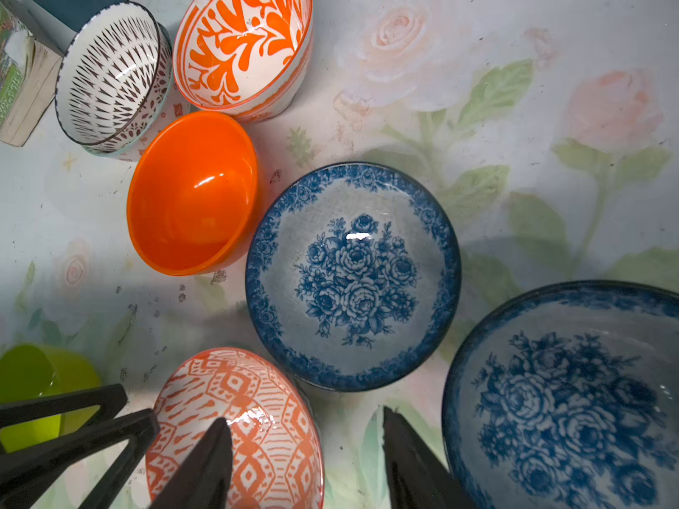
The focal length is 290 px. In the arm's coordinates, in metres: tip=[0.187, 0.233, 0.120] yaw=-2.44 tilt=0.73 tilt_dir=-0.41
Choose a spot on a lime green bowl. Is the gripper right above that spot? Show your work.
Lime green bowl: pixel (37, 370)
Going straight down, the gripper lands at: (344, 389)
Offset right in the picture ≈ -0.293 m
Offset up in the picture ≈ -0.013 m (measured parallel to the ground, though from here the point appears above the landing spot)
Picture right, in the arm's axes = (cos(yaw), sin(yaw)) = (cos(-2.44), sin(-2.44)) = (-0.764, -0.645)
Picture up, in the arm's axes = (-sin(yaw), cos(yaw)) = (0.645, -0.764)
Move = offset right × picture right + offset up × picture up = -0.293 × (-0.764, -0.645) + (-0.013) × (0.645, -0.764) = (0.215, 0.199) m
Goal = tip + move = (0.187, 0.233) + (0.215, 0.199) = (0.402, 0.432) m
Distance to move = √(0.215² + 0.199²) = 0.293 m
Lined up (within 0.02 m)? 0.293 ≥ 0.02, so no
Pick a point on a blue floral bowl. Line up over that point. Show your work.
Blue floral bowl: pixel (354, 262)
Going straight down, the gripper lands at: (344, 389)
Offset right in the picture ≈ -0.002 m
Offset up in the picture ≈ 0.069 m
Picture right, in the arm's axes = (cos(yaw), sin(yaw)) = (cos(-2.44), sin(-2.44)) = (-0.764, -0.645)
Picture up, in the arm's axes = (-sin(yaw), cos(yaw)) = (0.645, -0.764)
Move = offset right × picture right + offset up × picture up = -0.002 × (-0.764, -0.645) + 0.069 × (0.645, -0.764) = (0.046, -0.051) m
Goal = tip + move = (0.187, 0.233) + (0.046, -0.051) = (0.233, 0.182) m
Distance to move = √(0.046² + (-0.051)²) = 0.069 m
Lined up to begin with (within 0.02 m)? 0.069 ≥ 0.02, so no
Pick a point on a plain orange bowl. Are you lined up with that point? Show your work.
Plain orange bowl: pixel (193, 200)
Going straight down, the gripper lands at: (344, 389)
Offset right in the picture ≈ -0.132 m
Offset up in the picture ≈ 0.124 m
Picture right, in the arm's axes = (cos(yaw), sin(yaw)) = (cos(-2.44), sin(-2.44)) = (-0.764, -0.645)
Picture up, in the arm's axes = (-sin(yaw), cos(yaw)) = (0.645, -0.764)
Move = offset right × picture right + offset up × picture up = -0.132 × (-0.764, -0.645) + 0.124 × (0.645, -0.764) = (0.181, -0.010) m
Goal = tip + move = (0.187, 0.233) + (0.181, -0.010) = (0.368, 0.223) m
Distance to move = √(0.181² + (-0.010)²) = 0.181 m
Lined up (within 0.02 m)? 0.181 ≥ 0.02, so no
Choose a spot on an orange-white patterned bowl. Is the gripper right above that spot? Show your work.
Orange-white patterned bowl: pixel (244, 43)
Going straight down, the gripper lands at: (344, 389)
Offset right in the picture ≈ -0.089 m
Offset up in the picture ≈ 0.251 m
Picture right, in the arm's axes = (cos(yaw), sin(yaw)) = (cos(-2.44), sin(-2.44)) = (-0.764, -0.645)
Picture up, in the arm's axes = (-sin(yaw), cos(yaw)) = (0.645, -0.764)
Move = offset right × picture right + offset up × picture up = -0.089 × (-0.764, -0.645) + 0.251 × (0.645, -0.764) = (0.230, -0.134) m
Goal = tip + move = (0.187, 0.233) + (0.230, -0.134) = (0.417, 0.099) m
Distance to move = √(0.230² + (-0.134)²) = 0.266 m
Lined up (within 0.02 m)? 0.266 ≥ 0.02, so no
